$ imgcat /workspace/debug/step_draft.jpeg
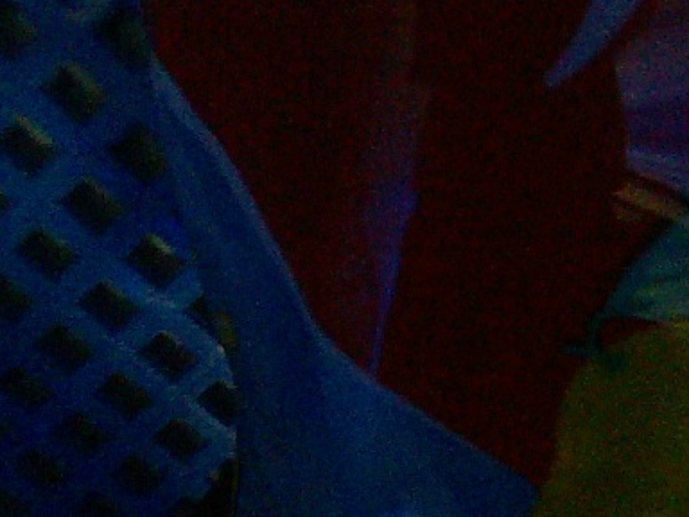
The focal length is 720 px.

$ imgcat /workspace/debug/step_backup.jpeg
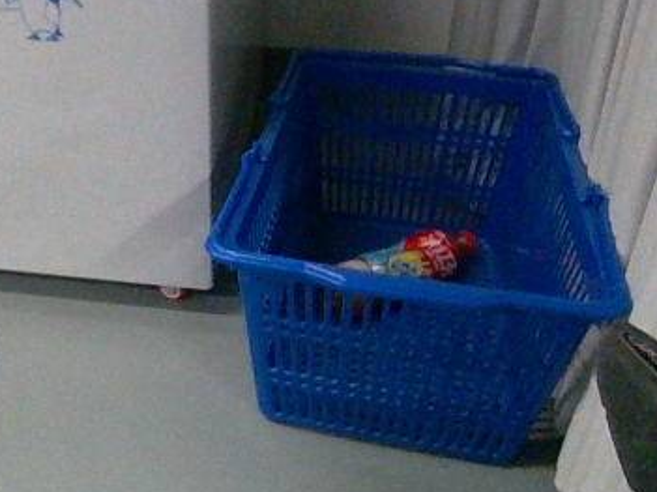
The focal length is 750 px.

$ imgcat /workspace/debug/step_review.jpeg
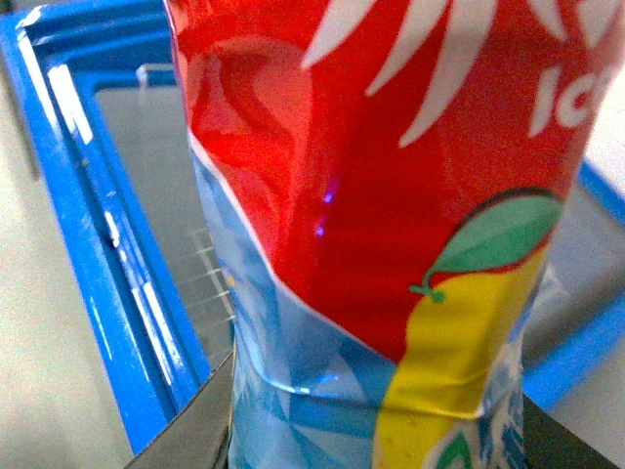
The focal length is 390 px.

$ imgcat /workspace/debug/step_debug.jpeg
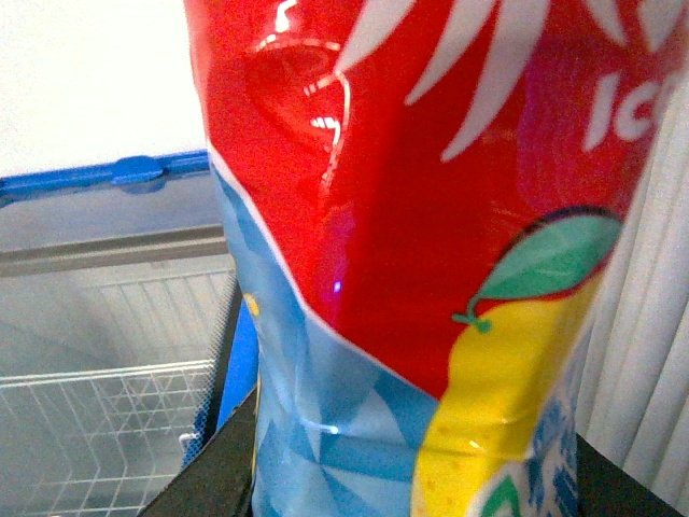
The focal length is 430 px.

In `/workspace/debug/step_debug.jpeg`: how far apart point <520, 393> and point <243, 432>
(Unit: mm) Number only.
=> 44
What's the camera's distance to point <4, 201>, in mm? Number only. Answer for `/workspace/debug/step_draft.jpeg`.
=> 132
